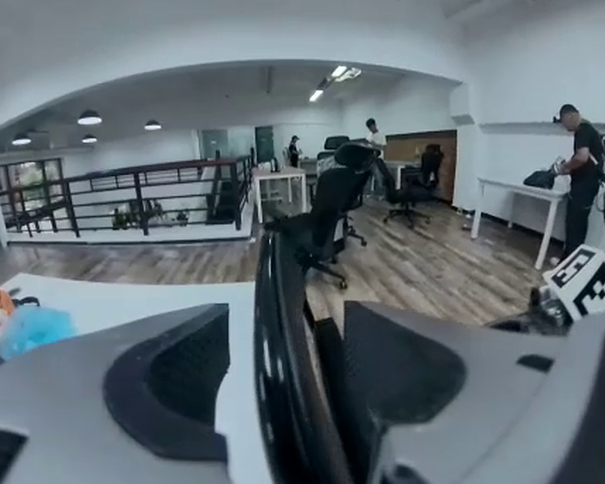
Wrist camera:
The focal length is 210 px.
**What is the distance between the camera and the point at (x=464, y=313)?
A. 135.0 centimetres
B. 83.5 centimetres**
A.

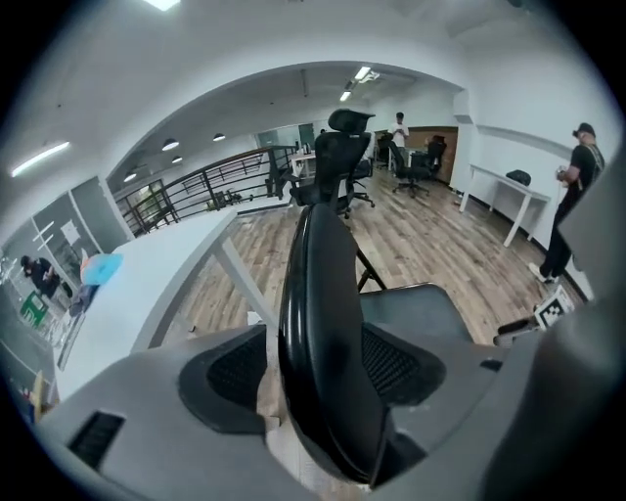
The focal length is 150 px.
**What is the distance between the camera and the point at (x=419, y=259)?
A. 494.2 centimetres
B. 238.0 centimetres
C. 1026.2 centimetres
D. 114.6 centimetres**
D.

